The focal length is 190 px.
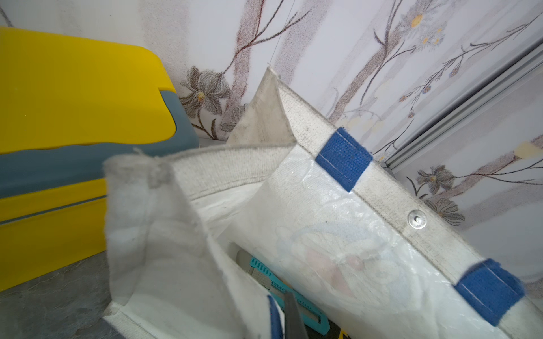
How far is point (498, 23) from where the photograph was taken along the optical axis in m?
0.402

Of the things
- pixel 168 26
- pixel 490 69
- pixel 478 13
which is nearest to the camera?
pixel 168 26

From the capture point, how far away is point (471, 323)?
15.1 cm

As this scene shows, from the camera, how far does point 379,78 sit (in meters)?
0.445

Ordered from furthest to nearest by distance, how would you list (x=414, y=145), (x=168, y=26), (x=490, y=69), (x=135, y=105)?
(x=414, y=145), (x=490, y=69), (x=168, y=26), (x=135, y=105)

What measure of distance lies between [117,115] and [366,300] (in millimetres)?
288

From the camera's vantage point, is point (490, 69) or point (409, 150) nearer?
point (490, 69)

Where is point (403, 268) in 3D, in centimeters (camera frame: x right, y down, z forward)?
(10.4, 7.6, 15.4)

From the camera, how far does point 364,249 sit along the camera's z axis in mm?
165

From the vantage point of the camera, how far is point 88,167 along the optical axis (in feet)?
0.442

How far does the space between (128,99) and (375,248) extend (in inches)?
9.90

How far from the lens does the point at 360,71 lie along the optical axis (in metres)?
0.418

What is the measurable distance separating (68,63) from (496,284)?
0.380m

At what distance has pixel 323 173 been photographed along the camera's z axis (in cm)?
15.1

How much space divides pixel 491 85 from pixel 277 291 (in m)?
0.714

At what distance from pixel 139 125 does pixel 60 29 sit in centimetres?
18.7

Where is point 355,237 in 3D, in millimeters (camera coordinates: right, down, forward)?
(69, 56, 163)

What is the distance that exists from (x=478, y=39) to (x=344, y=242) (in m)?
0.574

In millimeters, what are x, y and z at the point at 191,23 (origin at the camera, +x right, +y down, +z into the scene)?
(-114, -184, 258)

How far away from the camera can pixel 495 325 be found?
0.142m

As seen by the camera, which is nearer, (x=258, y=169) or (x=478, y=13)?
(x=258, y=169)

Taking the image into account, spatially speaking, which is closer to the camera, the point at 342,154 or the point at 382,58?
the point at 342,154

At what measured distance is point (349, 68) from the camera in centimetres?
40.3
